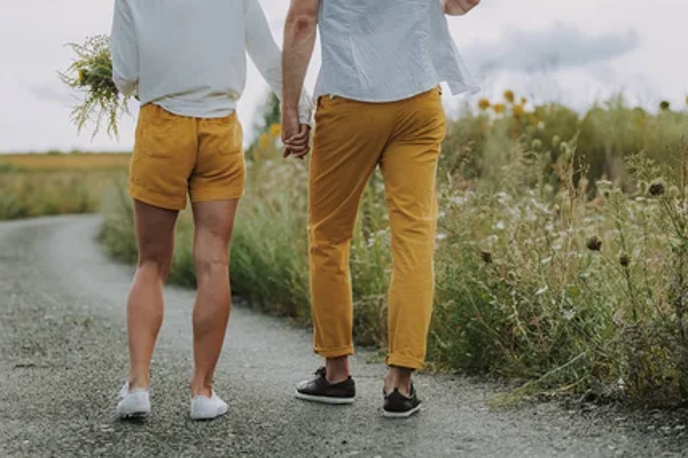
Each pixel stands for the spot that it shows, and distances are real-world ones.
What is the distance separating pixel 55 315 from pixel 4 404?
11.9 feet

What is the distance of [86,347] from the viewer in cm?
705

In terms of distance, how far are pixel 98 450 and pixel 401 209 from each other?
1505 millimetres

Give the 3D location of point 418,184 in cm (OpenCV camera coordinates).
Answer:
(30, -18, 444)

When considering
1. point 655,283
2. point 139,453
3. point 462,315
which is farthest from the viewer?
point 462,315

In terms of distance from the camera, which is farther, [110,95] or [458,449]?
[110,95]

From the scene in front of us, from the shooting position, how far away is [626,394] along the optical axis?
4.66 meters

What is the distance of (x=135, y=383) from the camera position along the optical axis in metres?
4.52

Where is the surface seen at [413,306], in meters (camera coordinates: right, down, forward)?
(0.28, 0.31, 4.47)

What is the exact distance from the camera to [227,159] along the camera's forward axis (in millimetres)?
4446

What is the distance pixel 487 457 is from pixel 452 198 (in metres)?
2.60

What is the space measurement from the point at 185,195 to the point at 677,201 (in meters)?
2.18

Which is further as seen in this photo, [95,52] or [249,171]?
[249,171]

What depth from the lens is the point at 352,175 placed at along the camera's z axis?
14.7ft

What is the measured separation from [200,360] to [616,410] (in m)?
1.74

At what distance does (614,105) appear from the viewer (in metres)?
13.5

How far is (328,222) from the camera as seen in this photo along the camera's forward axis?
15.1 feet

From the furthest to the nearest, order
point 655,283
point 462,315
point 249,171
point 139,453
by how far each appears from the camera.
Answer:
point 249,171 > point 462,315 > point 655,283 > point 139,453

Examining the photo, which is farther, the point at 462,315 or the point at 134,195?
the point at 462,315

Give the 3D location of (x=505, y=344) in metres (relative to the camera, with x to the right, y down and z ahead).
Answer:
(0.82, 0.59, 5.60)

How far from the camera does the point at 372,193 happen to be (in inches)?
375

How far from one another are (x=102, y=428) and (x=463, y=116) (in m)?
8.94

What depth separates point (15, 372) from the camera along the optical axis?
6.14 m
